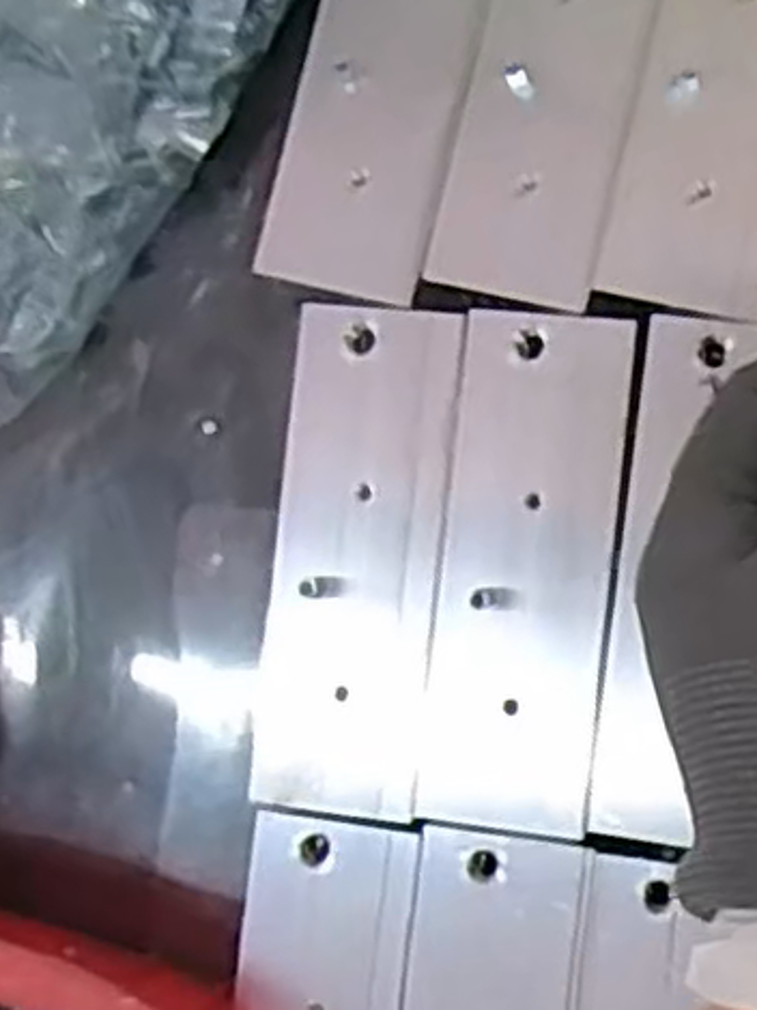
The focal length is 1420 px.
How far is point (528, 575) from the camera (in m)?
0.339
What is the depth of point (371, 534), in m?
0.342
